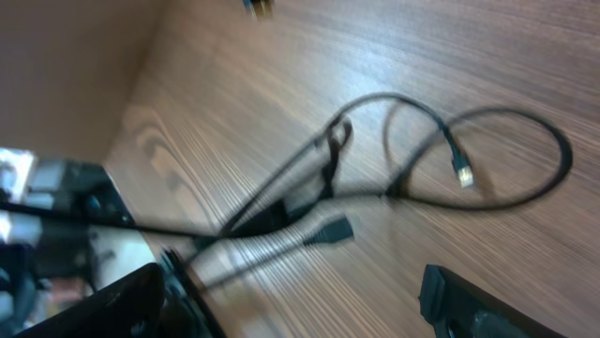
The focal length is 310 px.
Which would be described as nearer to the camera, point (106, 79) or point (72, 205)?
point (106, 79)

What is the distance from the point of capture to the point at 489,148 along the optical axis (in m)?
0.302

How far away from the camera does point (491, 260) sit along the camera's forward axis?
0.292 meters

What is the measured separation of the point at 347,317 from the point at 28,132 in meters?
0.766

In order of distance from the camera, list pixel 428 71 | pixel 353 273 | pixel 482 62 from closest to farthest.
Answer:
pixel 482 62, pixel 428 71, pixel 353 273

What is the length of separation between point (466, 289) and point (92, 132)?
34.79 inches

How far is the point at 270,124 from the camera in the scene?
0.478 metres

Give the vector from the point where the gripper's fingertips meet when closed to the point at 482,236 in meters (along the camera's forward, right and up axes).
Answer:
(0.204, 0.184, -0.032)

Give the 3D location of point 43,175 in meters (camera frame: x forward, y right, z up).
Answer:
(1.976, -1.664, -0.046)

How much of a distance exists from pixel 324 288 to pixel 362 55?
0.307 m

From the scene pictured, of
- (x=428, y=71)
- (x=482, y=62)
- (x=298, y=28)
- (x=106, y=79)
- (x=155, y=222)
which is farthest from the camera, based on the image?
(x=106, y=79)

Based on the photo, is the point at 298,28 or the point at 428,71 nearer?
the point at 428,71

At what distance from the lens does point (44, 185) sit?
2014 mm

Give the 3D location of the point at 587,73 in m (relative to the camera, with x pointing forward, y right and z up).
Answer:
(0.265, 0.255, 0.083)

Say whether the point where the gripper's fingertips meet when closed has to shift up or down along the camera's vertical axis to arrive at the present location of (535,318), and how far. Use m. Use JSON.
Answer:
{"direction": "down", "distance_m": 0.100}

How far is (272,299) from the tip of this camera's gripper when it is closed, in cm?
38.3

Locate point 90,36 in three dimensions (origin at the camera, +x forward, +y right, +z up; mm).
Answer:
(647, -444, 283)

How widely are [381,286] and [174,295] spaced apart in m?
0.372

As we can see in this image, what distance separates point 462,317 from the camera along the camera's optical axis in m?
0.075

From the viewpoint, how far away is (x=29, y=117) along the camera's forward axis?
0.653 m

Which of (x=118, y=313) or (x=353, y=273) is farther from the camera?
(x=353, y=273)

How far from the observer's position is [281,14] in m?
0.489

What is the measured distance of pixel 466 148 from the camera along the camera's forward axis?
315 mm

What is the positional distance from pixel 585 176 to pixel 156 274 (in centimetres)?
33.7

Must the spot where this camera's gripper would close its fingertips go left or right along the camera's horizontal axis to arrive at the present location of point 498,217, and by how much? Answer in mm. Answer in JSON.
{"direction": "right", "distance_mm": 196}

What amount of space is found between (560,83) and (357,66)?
0.691 ft

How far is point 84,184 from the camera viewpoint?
2.118 meters
